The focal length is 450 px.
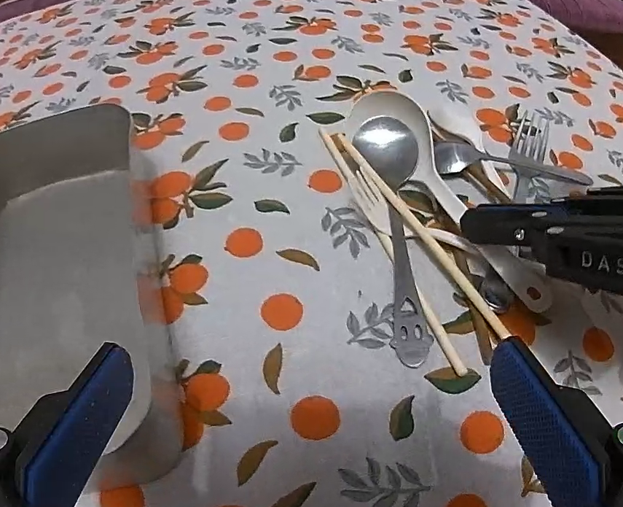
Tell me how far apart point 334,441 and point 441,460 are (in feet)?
0.16

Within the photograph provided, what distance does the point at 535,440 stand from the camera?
89 mm

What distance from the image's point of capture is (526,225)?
0.610ft

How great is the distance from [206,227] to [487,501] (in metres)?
0.21

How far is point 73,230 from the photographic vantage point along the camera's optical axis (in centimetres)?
24.9

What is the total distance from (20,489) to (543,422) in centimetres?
10.6

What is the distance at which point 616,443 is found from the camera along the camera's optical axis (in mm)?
66

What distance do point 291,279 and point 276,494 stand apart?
0.11 meters

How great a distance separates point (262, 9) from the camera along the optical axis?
0.45 m

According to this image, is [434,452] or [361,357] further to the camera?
[361,357]

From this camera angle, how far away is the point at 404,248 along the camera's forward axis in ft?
0.80

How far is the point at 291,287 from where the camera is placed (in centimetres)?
23.2

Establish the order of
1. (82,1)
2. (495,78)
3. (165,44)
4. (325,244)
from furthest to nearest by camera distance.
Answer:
1. (82,1)
2. (165,44)
3. (495,78)
4. (325,244)

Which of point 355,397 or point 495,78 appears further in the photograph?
point 495,78

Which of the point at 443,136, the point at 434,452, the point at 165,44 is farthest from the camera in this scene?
the point at 165,44

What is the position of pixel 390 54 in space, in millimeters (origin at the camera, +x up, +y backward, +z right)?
(184, -384, 74)

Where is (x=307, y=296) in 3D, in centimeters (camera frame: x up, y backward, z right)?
(-2.2, -22.8, -0.2)

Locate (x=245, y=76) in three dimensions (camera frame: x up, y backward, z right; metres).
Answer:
(0.150, -0.357, -0.056)

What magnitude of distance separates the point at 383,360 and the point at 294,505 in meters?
0.08

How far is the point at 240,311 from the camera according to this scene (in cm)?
22.2

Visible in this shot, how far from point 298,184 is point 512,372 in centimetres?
19.8

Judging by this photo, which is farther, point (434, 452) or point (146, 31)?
point (146, 31)

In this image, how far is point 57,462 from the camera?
0.234 feet
